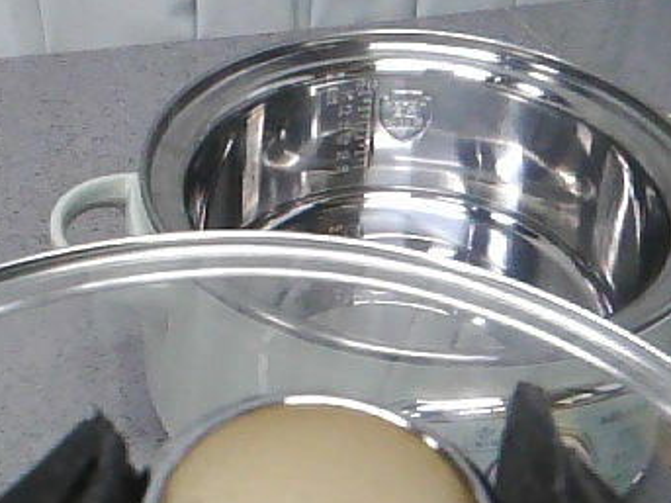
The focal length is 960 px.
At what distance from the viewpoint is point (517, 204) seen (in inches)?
19.24

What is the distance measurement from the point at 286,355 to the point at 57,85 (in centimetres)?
48.4

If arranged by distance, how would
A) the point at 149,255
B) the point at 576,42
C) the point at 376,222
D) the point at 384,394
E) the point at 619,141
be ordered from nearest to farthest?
the point at 149,255
the point at 384,394
the point at 619,141
the point at 376,222
the point at 576,42

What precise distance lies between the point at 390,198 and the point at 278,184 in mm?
64

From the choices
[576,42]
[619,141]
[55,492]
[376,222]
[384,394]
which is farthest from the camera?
[576,42]

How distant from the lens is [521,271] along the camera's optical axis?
485 millimetres

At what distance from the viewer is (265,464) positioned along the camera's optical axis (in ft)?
0.347

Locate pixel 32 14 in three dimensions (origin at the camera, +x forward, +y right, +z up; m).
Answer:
(0.714, -0.223, 0.174)

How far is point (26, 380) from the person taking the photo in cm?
45.5

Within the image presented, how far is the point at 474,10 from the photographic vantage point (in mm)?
838

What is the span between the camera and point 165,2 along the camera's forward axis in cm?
74.0

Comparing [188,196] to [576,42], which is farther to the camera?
[576,42]

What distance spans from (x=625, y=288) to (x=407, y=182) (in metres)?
0.132

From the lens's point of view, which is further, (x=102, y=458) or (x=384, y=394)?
(x=384, y=394)

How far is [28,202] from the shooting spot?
0.588 m

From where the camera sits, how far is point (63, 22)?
2.377ft

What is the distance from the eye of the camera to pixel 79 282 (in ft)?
0.665

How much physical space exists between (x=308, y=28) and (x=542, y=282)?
39.7 centimetres

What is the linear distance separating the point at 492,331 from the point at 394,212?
29.7cm

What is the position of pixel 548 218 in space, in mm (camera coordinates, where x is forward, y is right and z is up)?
(480, 106, 17)

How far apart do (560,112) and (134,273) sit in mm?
307

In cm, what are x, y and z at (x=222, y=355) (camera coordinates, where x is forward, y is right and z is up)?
(29.7, -3.5, -3.2)
